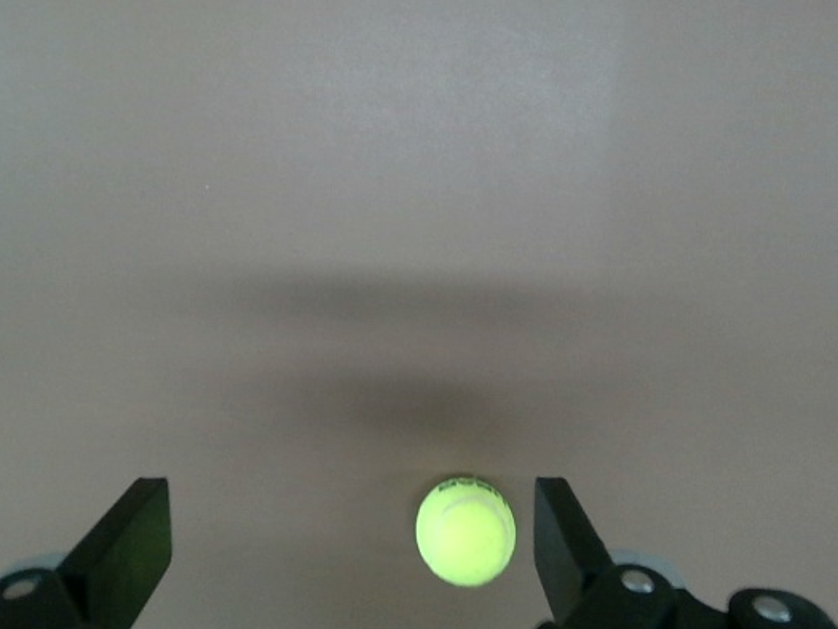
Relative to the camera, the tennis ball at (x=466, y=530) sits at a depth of 39.0 cm.
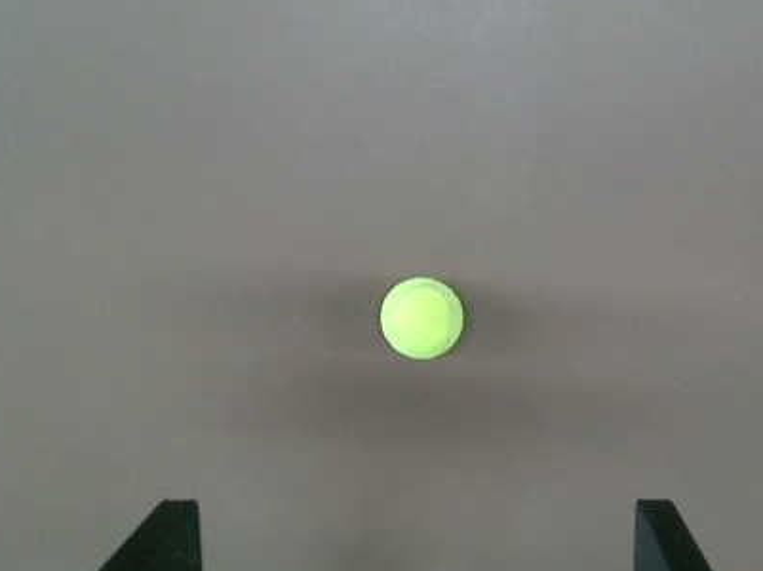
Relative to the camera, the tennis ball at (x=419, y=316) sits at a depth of 57.1 cm.
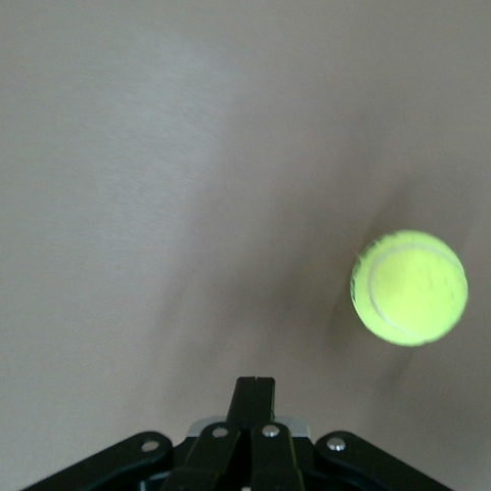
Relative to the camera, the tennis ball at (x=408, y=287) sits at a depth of 20.7 cm.
